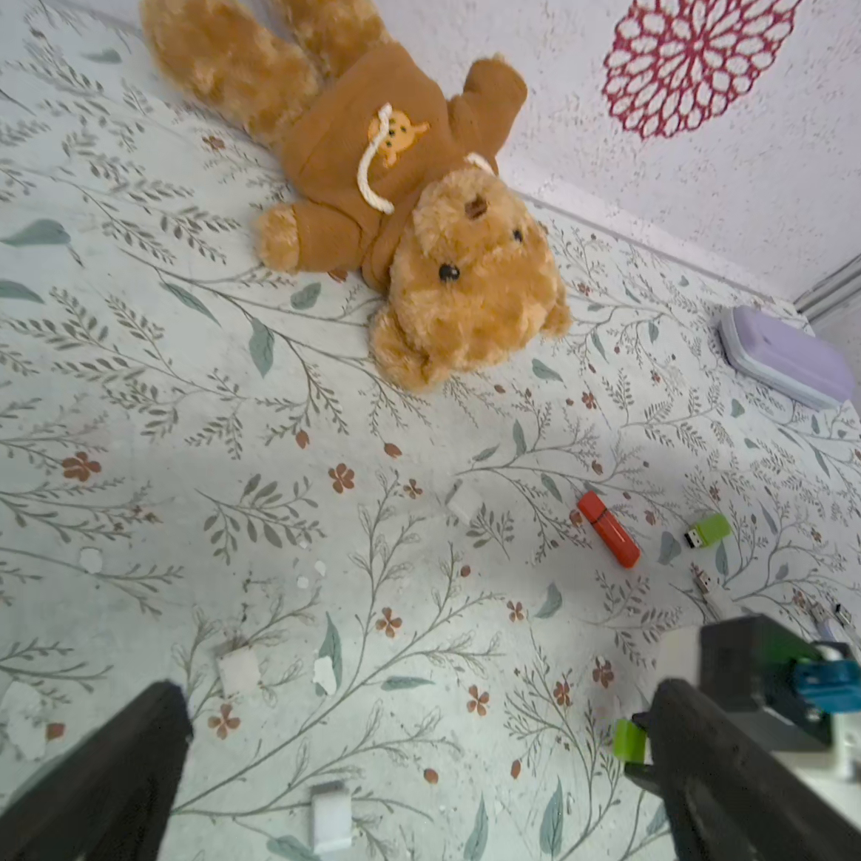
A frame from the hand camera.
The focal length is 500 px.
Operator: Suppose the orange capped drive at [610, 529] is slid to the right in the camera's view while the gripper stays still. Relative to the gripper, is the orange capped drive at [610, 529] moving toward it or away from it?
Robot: away from it
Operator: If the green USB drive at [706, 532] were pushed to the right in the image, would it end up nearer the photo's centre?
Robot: no
